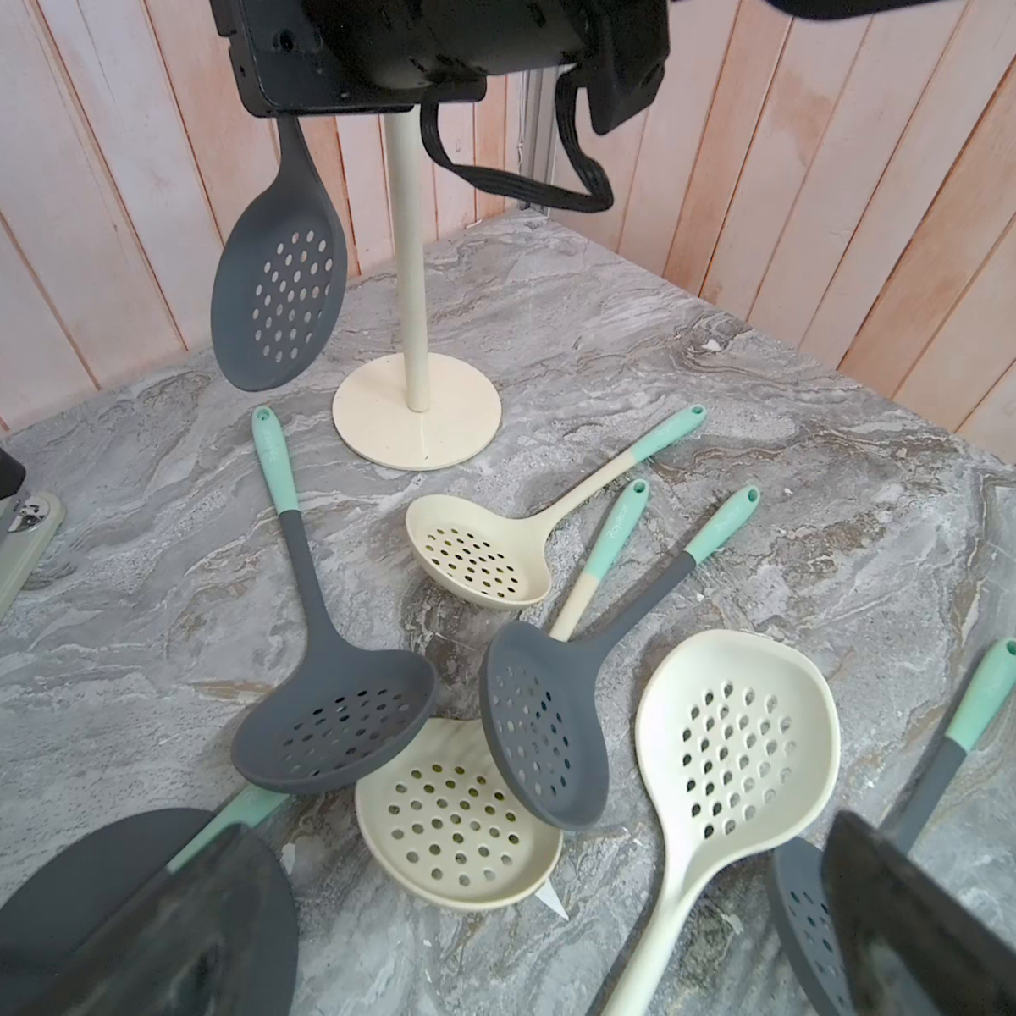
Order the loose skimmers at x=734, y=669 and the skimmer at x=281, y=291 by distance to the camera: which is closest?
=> skimmer
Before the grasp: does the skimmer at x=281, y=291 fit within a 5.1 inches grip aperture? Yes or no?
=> Yes
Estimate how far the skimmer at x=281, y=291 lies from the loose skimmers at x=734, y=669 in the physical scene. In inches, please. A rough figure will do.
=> 12
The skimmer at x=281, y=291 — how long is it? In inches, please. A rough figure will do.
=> 4
